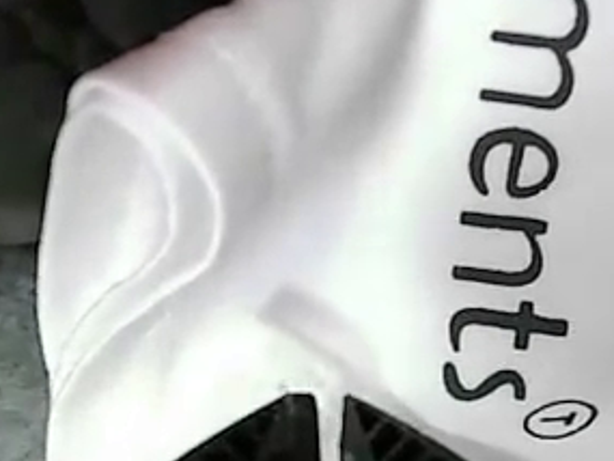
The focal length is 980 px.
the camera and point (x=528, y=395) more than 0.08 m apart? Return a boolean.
true
